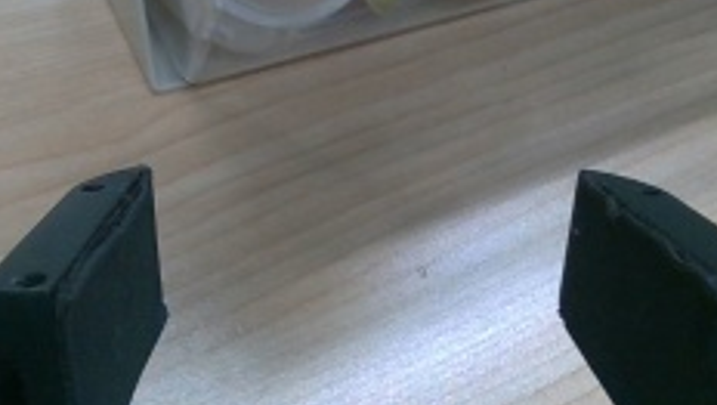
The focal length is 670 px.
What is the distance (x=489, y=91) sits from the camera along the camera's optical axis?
0.703ft

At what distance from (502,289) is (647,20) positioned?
13.4 centimetres

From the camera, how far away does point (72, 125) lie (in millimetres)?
181

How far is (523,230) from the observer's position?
0.609ft

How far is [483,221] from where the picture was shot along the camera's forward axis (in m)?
0.185

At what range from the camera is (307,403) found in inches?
5.82

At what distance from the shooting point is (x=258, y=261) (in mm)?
166

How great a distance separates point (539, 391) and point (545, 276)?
0.105 ft

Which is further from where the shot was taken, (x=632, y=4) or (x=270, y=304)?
(x=632, y=4)

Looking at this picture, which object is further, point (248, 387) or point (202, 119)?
point (202, 119)

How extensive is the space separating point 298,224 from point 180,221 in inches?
1.18

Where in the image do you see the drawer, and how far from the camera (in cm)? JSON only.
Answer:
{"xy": [177, 26], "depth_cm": 17.8}

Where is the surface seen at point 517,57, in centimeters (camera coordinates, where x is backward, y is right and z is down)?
(-22.6, 5.2, -4.8)

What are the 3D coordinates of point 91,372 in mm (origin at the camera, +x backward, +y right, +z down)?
(-76, -31, 20)

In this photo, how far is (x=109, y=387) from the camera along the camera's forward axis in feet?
0.271

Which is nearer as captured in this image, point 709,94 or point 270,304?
point 270,304

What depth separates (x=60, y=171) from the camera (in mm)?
172
